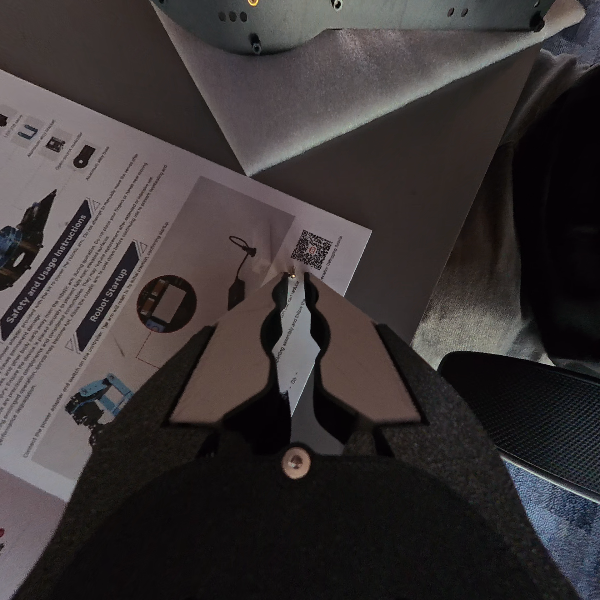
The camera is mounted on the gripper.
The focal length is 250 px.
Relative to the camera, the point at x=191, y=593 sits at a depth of 37 mm.
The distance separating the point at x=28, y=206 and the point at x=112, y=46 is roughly 129 mm.
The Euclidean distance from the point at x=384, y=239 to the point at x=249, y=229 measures 87 mm.
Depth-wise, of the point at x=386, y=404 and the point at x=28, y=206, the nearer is the point at x=386, y=404.
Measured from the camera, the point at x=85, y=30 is 180 mm away.
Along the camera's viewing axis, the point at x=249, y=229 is 160 mm out.
